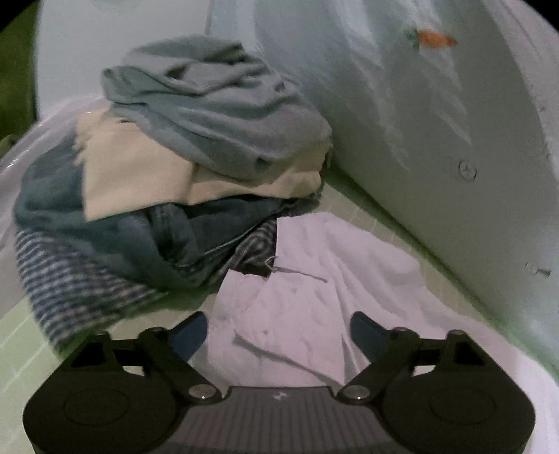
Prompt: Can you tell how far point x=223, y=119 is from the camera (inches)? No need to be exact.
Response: It's about 9 in away.

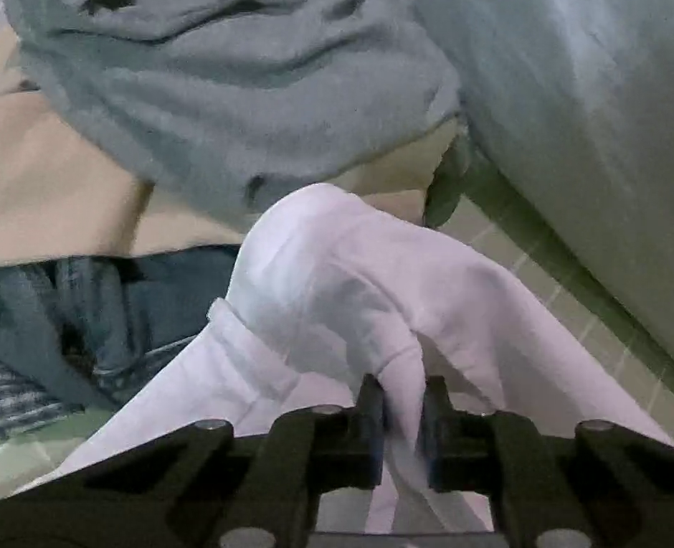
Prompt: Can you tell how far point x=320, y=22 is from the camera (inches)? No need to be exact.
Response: It's about 11 in away.

